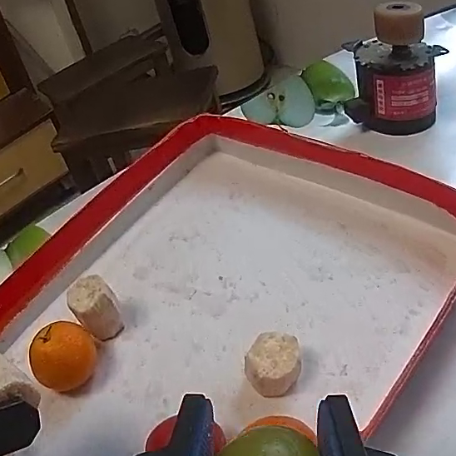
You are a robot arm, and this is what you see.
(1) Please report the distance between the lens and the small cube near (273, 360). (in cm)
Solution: That's 21.8 cm.
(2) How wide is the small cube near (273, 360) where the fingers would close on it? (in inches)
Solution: Best guess: 0.9 in.
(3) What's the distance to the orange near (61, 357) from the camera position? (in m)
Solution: It's about 0.231 m away.
